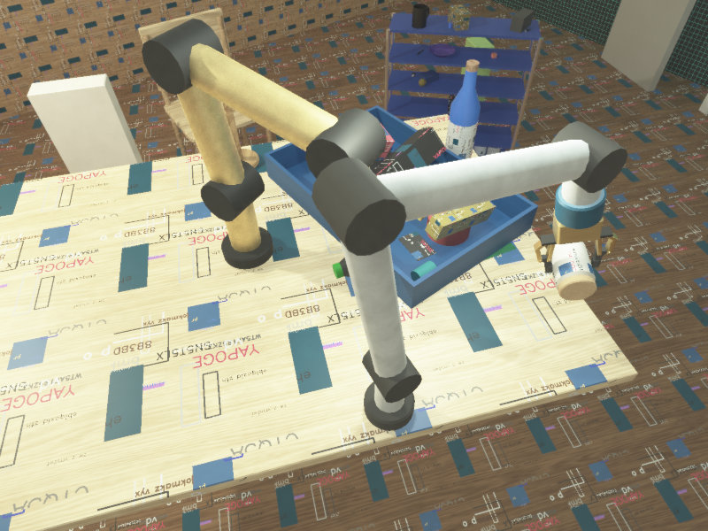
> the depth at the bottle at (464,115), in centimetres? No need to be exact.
123 cm from the camera.
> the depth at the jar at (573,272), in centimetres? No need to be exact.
83 cm from the camera.
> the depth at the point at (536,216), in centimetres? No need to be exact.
260 cm from the camera.
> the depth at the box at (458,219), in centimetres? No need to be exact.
106 cm from the camera.
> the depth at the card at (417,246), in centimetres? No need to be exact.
117 cm from the camera.
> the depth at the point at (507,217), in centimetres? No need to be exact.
123 cm from the camera.
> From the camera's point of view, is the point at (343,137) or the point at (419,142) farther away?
The more distant is the point at (419,142).
